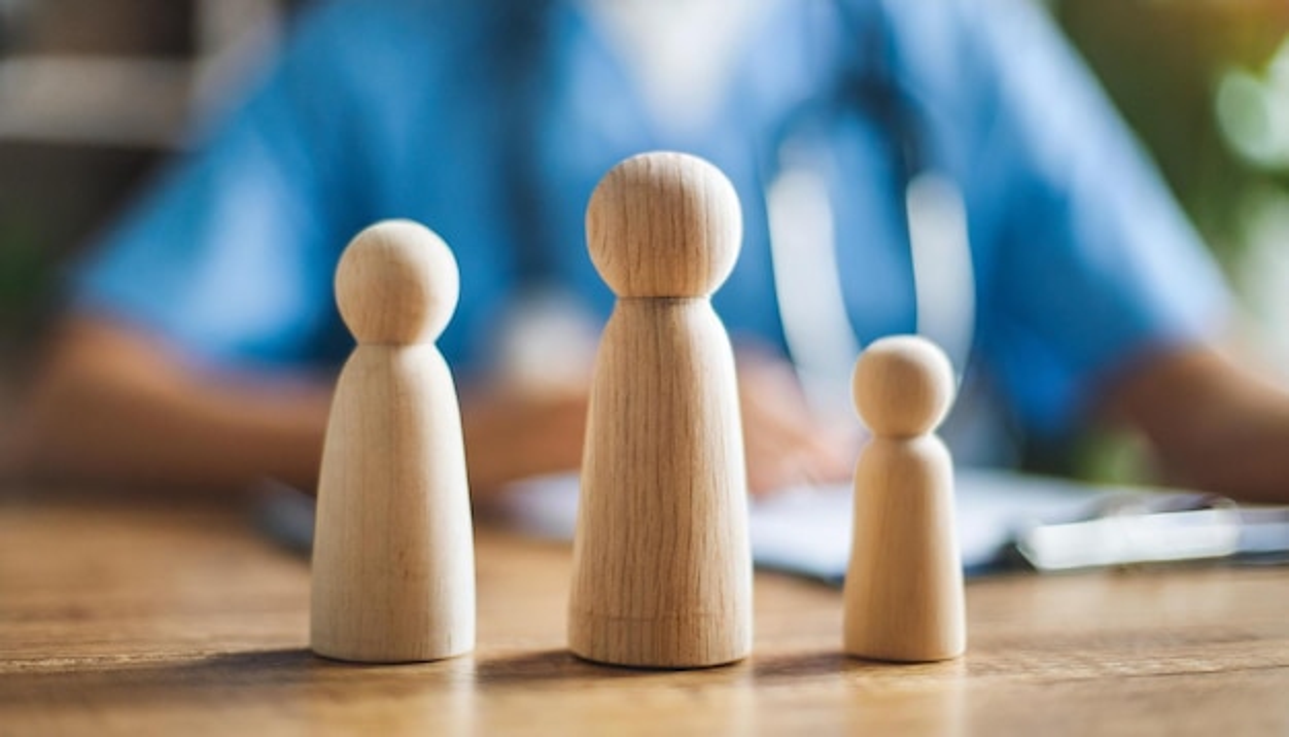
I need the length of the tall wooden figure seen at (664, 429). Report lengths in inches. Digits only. 3.5
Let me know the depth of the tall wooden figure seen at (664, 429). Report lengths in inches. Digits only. 14.9
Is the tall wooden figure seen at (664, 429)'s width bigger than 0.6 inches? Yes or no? yes
